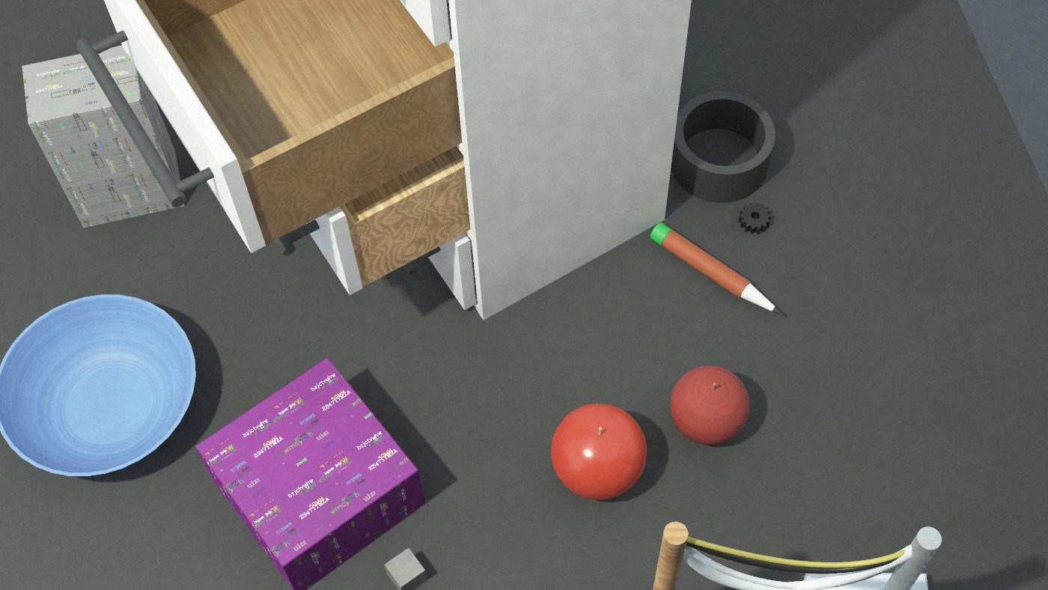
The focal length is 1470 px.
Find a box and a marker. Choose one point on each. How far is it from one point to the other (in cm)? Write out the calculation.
Box: at (313, 475), depth: about 117.7 cm
Marker: at (710, 266), depth: about 133.1 cm
Gap across the image: about 37.7 cm
Depth gap = 133.1 - 117.7 = 15.4 cm
Straight-line distance = sqrt(gap across the image^2 + depth gap^2) = sqrt(37.7^2 + 15.4^2) = 40.7 cm
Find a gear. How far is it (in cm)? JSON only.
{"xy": [757, 214], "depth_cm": 136.9}
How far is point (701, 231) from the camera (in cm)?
136.9
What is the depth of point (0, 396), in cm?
124.9
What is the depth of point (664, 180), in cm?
131.3
